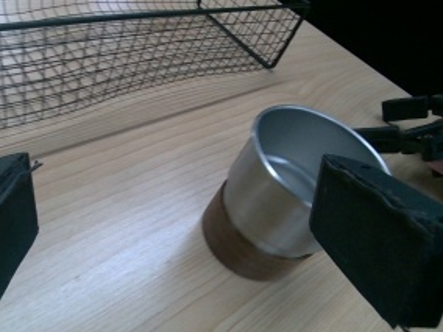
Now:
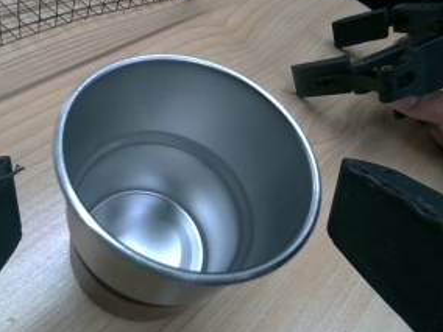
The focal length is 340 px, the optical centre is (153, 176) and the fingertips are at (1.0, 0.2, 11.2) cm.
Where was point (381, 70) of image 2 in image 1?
[424, 138]
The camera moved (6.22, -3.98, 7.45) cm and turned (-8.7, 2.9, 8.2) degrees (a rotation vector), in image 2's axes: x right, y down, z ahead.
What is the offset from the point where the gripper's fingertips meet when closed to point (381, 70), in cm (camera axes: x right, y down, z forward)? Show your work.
Match in image 1: (424, 138)
Lens distortion: small
Corrected for the turn = (424, 138) rotated by (8.7, -2.9, -8.2) degrees = (395, 49)
Shift in y = 49 − 70 = -21 px
Pixels from centre = 49 − 176 = -127 px
Depth = (focal length × move down − pixels from centre × move ahead) / shift = (340 × (-3.98) − (-127) × 7.45) / (-21) = (-1353.2 − (-946.15)) / (-21) = -407.05 / (-21) = 19.4 cm
Right of the camera ≈ 13.2 cm
Down from the camera ≈ -6.1 cm
From the fingertips = (right, down, depth) − fingertips = (13.2, -6.1, 19.4) − (1.0, 0.2, 11.2) = (12.2, -6.3, 8.2) cm
Between the fingers? no
